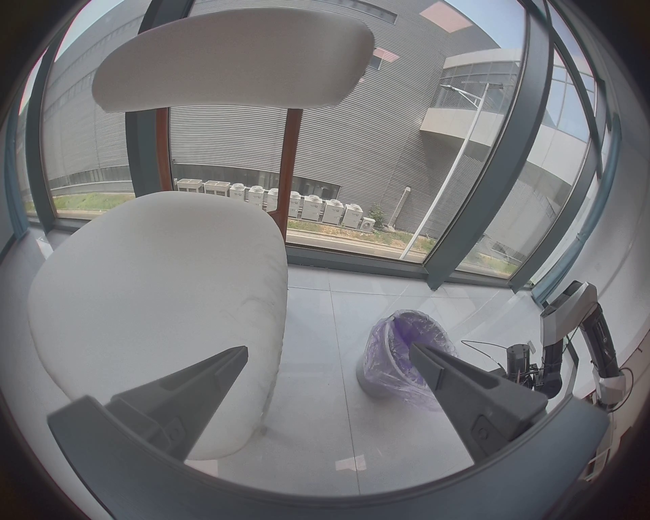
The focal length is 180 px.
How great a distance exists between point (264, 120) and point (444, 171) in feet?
2.594

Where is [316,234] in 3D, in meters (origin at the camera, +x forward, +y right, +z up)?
(0.873, -0.043, 0.137)

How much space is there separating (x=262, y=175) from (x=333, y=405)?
0.851 meters

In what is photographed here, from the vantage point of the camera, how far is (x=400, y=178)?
0.702 m

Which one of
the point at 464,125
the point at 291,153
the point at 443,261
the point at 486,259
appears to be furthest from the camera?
the point at 486,259

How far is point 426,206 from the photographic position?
2.595ft

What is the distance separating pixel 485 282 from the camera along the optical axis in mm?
1163

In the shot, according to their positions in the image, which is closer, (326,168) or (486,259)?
(326,168)

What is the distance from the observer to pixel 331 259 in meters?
0.839

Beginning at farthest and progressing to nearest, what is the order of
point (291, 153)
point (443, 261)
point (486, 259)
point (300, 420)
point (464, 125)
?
1. point (486, 259)
2. point (443, 261)
3. point (464, 125)
4. point (300, 420)
5. point (291, 153)

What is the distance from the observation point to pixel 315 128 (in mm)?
552

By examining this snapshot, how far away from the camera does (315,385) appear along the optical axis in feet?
1.529

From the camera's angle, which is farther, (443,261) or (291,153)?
(443,261)

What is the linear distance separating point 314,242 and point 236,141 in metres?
0.567

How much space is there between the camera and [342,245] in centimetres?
90.7

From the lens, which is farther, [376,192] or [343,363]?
[376,192]

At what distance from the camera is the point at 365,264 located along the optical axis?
34.55 inches

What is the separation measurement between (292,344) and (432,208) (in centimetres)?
89.3

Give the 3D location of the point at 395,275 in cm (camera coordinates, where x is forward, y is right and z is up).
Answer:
(94.1, 39.7, -7.9)

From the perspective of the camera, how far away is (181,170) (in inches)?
21.80

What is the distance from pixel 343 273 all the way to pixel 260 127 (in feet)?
2.365

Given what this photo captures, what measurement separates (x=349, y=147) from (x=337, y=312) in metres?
0.652

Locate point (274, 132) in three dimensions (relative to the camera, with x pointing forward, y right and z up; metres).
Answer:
(0.543, -0.184, 0.473)
